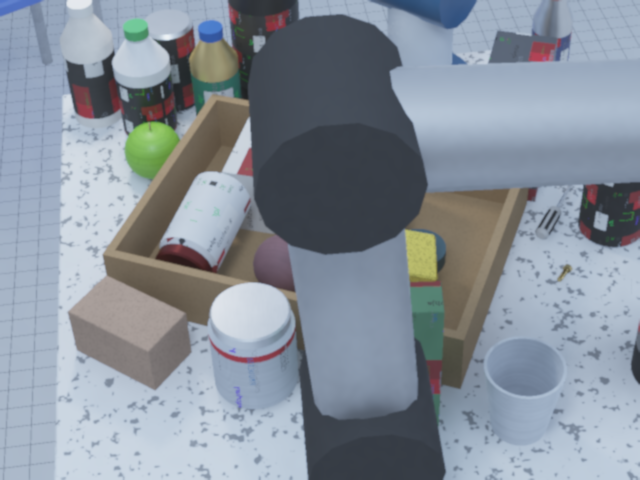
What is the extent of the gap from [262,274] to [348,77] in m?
0.605

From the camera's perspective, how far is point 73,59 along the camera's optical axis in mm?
1580

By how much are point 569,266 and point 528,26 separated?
79.84 inches

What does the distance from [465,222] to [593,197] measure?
6.10 inches

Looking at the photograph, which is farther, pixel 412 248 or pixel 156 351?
pixel 412 248

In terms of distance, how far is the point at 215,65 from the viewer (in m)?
1.552

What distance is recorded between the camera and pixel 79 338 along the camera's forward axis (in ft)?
4.422

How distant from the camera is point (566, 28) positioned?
1601 millimetres

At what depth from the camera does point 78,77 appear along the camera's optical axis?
1.597 metres

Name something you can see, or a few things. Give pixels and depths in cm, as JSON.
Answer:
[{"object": "jar", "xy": [205, 223], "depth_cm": 137.6}]

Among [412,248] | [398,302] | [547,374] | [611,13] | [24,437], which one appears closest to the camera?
[398,302]

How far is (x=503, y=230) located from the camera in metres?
1.375

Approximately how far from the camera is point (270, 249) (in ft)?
4.521

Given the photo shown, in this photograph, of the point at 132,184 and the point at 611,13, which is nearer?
the point at 132,184

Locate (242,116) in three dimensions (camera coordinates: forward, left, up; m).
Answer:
(1.566, 0.095, 0.152)

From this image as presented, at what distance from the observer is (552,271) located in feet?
4.703

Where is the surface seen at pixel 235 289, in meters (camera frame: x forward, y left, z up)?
(1.280, 0.085, -0.050)

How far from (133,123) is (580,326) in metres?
0.604
